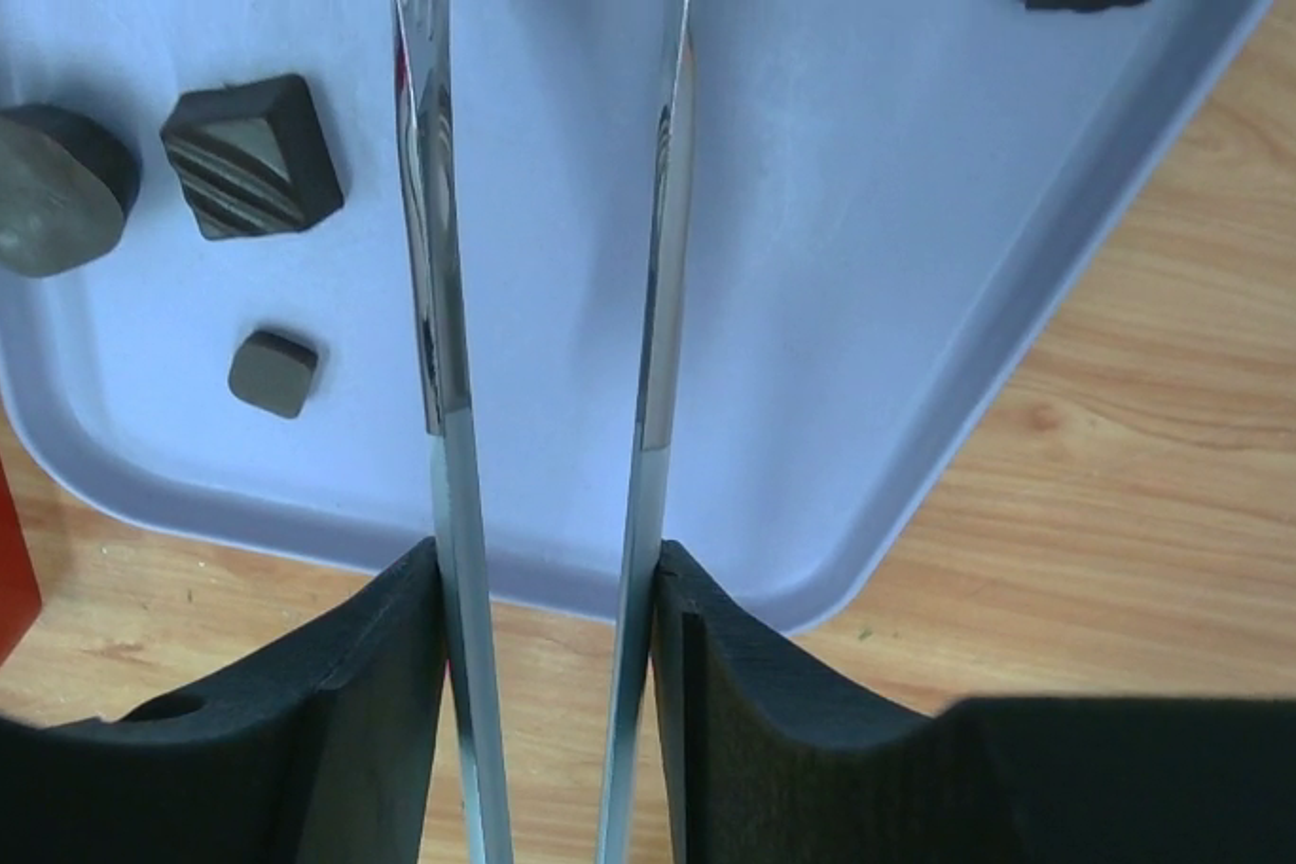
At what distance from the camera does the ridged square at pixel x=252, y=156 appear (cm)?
15.1
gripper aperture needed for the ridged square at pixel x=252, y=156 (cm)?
2.8
